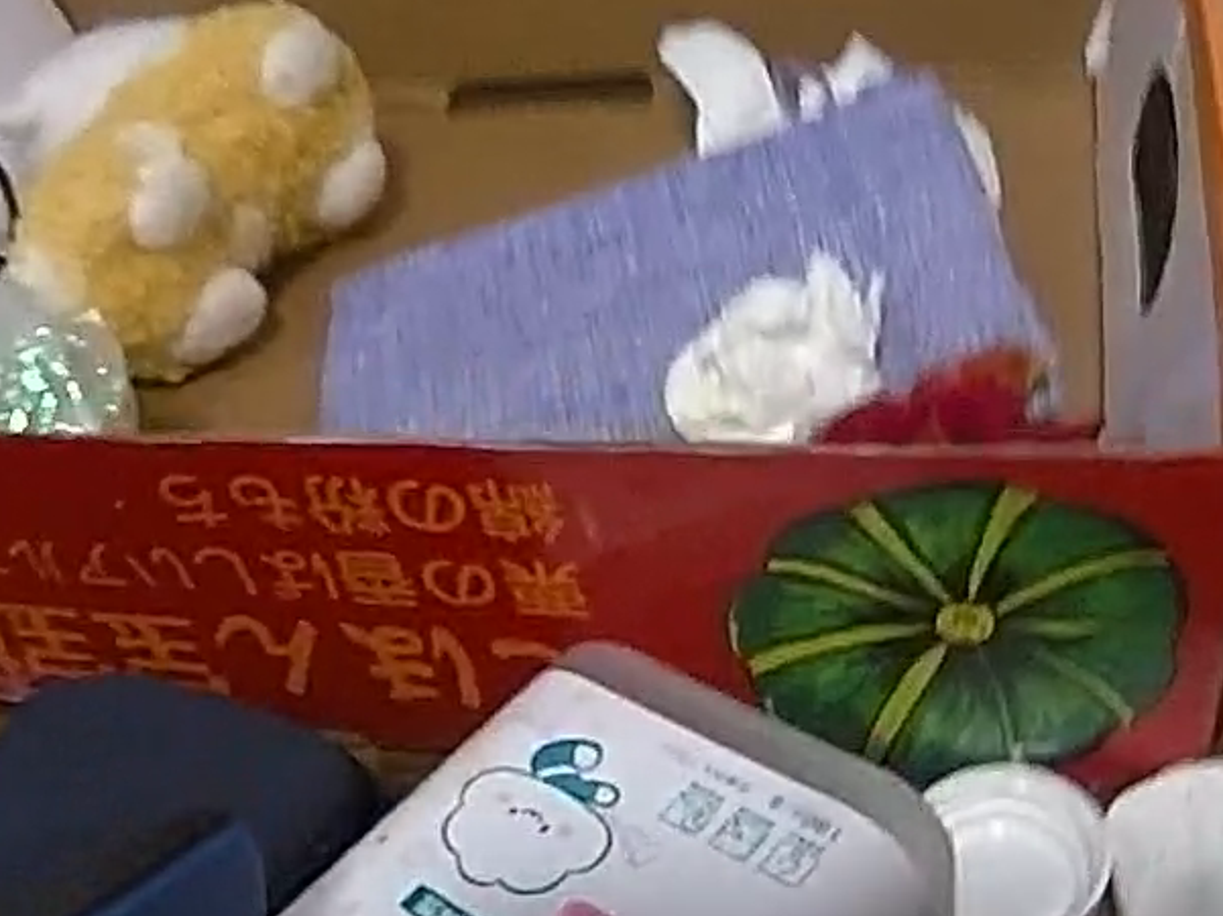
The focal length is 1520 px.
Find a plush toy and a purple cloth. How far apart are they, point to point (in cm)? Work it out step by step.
Plush toy: pixel (184, 151), depth ≈ 30.9 cm
Purple cloth: pixel (546, 326), depth ≈ 30.6 cm
Difference in the image plane ≈ 9.1 cm
Depth difference = 30.9 - 30.6 = 0.3 cm
Straight-line distance = sqrt(difference in the image plane^2 + depth difference^2) = sqrt(9.1^2 + 0.3^2) = 9.1 cm
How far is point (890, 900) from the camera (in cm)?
16.7
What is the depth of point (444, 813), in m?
0.178
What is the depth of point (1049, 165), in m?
0.351
